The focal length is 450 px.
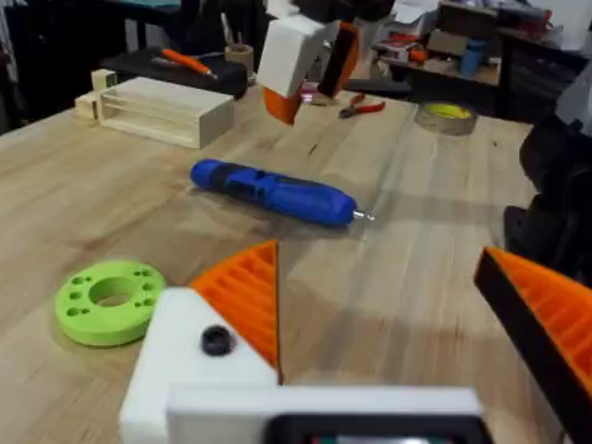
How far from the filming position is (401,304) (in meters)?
0.421

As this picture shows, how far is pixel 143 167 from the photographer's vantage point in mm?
598

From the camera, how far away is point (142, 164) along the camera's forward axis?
1.983 feet

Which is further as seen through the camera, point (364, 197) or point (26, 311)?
point (364, 197)

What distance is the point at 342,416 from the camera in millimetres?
98

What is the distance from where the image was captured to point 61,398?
0.301m

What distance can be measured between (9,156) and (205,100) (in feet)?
0.935

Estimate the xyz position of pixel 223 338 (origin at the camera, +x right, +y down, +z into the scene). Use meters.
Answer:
(-0.021, 0.034, 0.130)

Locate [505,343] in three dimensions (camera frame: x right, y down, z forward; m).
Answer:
(0.178, 0.104, 0.392)

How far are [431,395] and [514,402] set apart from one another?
0.952ft

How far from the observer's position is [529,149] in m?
0.440

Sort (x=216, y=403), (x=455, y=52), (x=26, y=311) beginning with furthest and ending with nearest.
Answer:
1. (x=455, y=52)
2. (x=26, y=311)
3. (x=216, y=403)

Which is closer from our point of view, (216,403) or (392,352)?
(216,403)

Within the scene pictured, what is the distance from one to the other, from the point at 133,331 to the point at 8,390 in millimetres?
91

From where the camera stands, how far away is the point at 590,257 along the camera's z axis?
450 mm

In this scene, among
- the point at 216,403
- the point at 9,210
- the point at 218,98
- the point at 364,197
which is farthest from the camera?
the point at 218,98

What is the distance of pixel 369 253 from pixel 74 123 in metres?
0.518

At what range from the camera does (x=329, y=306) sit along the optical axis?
0.408m

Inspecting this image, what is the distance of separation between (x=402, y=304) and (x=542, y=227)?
17.0 centimetres

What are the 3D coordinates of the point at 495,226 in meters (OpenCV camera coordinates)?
(0.241, 0.005, 0.558)

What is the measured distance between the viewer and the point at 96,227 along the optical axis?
1.552 feet

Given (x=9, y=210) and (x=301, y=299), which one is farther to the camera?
(x=9, y=210)

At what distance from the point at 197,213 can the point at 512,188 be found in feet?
1.454
